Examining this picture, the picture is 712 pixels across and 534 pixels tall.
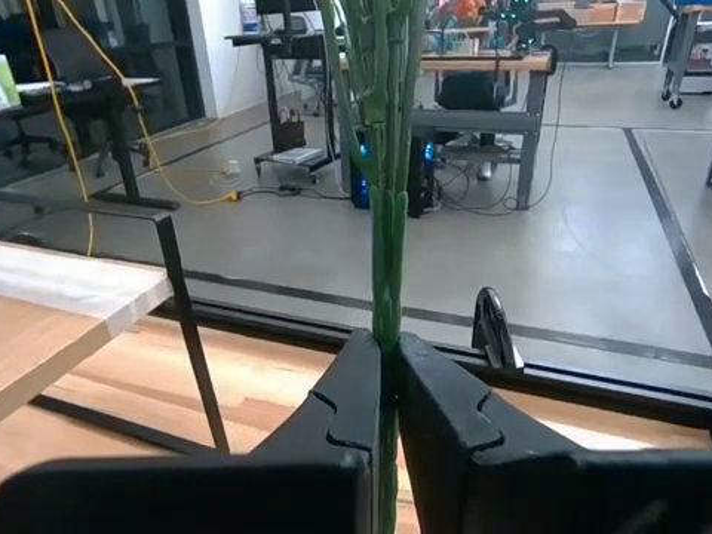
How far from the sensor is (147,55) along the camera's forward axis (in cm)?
452.3

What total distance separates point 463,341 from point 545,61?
1.655 m

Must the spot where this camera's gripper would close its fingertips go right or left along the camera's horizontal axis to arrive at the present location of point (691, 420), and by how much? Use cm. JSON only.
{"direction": "right", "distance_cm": 22.2}

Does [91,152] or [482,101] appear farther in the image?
[91,152]

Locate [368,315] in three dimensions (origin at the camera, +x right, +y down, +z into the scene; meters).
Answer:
(0.050, 0.193, 1.939)

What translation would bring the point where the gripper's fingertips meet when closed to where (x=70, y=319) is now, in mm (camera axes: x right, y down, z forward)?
(-135, 5, 100)

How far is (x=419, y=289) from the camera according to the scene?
6.845 ft

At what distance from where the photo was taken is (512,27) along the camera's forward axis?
8.998 ft

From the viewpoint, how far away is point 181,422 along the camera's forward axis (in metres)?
0.352

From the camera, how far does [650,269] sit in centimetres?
214.4

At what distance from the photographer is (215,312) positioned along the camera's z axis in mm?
460

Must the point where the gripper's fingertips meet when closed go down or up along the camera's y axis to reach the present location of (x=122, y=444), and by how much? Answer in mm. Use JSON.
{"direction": "down", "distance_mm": 107}

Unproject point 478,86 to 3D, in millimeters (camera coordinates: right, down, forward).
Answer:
(707, -1043, 2789)

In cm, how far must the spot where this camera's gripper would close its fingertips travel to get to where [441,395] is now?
3.6

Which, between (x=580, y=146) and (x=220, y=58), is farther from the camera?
(x=220, y=58)

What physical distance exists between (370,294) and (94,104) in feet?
6.487

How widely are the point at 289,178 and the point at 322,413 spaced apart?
11.498 ft

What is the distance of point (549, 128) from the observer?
13.702 ft

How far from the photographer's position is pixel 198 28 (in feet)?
15.599

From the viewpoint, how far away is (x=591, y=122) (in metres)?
4.122

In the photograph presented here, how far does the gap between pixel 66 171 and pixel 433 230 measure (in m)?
2.689

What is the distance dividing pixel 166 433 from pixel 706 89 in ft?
19.708

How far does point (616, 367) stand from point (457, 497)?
1771 millimetres

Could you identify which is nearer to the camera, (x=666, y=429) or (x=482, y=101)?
(x=666, y=429)

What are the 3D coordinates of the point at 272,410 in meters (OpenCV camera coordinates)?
(-0.063, 0.108, 0.360)

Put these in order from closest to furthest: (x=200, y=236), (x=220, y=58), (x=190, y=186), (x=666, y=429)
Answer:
(x=666, y=429) < (x=200, y=236) < (x=190, y=186) < (x=220, y=58)

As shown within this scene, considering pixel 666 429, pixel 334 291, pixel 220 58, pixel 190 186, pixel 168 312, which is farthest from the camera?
pixel 220 58
